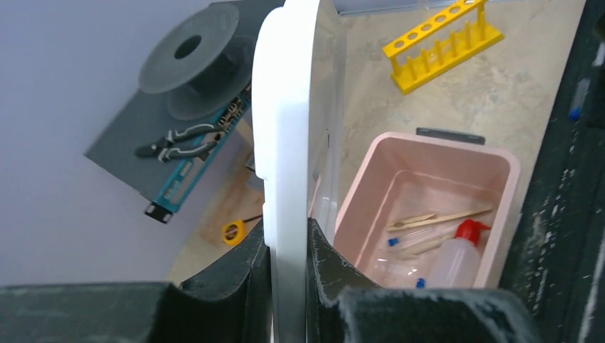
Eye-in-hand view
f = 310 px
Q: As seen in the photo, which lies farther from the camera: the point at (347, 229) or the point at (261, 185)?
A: point at (261, 185)
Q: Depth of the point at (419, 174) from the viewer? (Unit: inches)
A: 22.5
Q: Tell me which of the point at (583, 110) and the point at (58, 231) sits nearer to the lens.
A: point at (583, 110)
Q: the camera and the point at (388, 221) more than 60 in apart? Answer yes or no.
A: No.
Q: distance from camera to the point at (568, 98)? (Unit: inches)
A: 21.3
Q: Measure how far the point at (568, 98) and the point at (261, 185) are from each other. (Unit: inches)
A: 25.4
